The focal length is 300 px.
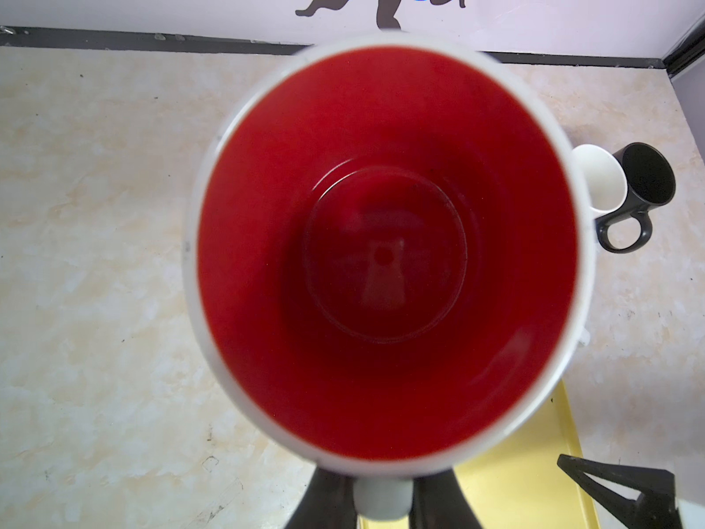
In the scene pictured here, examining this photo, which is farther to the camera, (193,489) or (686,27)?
(686,27)

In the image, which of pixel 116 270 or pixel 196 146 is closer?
pixel 116 270

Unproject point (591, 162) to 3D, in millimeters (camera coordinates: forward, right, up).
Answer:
(333, 297, 118)

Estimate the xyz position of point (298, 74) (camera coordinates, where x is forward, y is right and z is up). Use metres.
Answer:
(0.064, -0.011, 0.039)

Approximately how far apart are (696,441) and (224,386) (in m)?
0.610

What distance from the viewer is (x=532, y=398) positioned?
0.057 metres

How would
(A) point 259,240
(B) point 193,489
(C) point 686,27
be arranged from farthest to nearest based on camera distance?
(C) point 686,27 > (B) point 193,489 > (A) point 259,240

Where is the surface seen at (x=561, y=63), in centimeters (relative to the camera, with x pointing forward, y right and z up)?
(49.7, 38.8, 34.8)

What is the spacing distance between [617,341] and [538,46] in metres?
0.483

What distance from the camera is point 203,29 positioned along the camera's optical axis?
42.9cm

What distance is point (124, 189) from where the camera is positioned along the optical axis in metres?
0.372

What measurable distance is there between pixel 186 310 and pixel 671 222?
0.721m

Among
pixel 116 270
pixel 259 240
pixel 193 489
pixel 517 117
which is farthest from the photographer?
pixel 116 270

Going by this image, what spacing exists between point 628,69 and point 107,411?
3.008 ft

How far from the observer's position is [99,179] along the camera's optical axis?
1.219 ft

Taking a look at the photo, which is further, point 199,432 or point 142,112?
point 142,112

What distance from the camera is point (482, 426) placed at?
0.194ft

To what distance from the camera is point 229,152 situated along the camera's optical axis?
0.067 m

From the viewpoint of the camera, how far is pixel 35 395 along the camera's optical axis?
12.77 inches

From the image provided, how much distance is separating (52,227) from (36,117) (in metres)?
0.134

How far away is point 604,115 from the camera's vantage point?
18.30 inches

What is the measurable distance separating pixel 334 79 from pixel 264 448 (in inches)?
13.91

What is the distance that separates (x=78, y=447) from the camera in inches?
12.55
